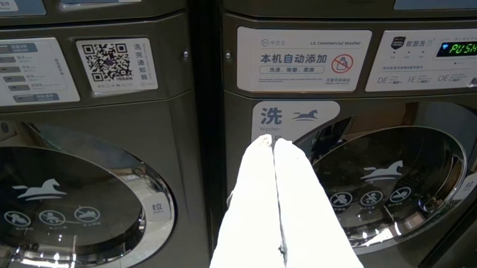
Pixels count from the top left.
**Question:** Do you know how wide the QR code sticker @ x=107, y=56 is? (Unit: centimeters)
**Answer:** 6.1 centimeters wide.

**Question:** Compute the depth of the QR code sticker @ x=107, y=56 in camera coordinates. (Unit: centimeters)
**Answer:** About 49.8 centimeters from the camera.

